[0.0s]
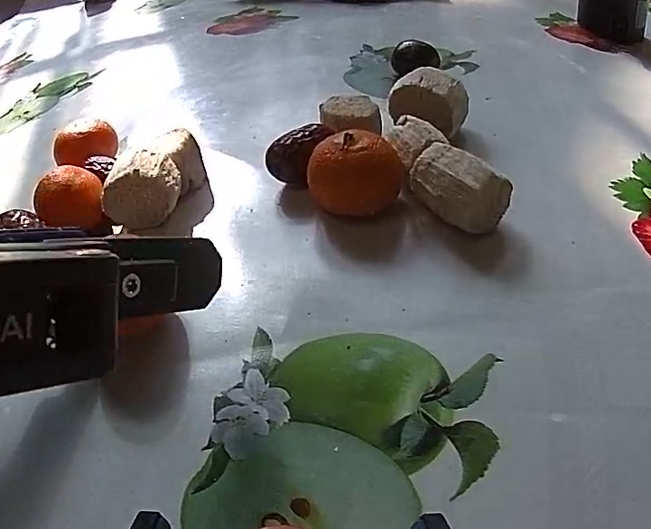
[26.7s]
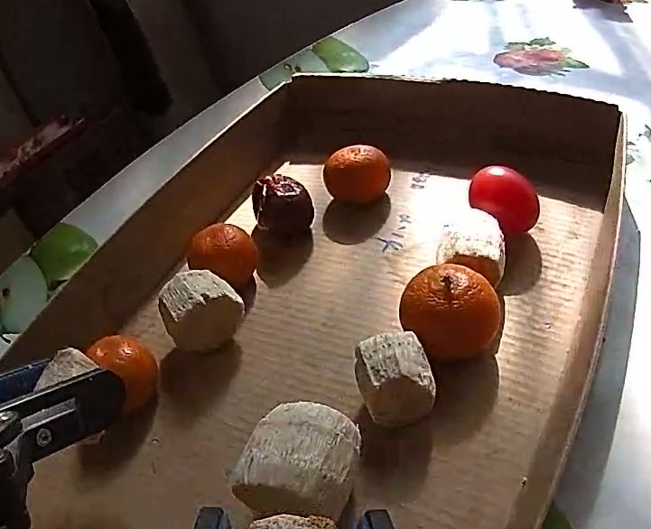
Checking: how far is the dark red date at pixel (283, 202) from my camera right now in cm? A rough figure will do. 26 centimeters
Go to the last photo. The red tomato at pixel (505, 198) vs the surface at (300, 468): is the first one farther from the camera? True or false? true
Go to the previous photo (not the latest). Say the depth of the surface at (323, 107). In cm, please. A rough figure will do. 25 centimeters
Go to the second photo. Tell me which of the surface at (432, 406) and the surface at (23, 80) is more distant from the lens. the surface at (23, 80)
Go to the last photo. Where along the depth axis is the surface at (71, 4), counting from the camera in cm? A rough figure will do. 163 centimeters
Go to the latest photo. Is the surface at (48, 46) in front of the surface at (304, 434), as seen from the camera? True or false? false
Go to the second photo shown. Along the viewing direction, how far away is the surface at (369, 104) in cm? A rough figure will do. 32 centimeters
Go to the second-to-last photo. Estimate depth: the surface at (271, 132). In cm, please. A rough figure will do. 27 centimeters
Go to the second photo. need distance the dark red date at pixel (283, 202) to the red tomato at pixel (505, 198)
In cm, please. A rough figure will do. 10 centimeters
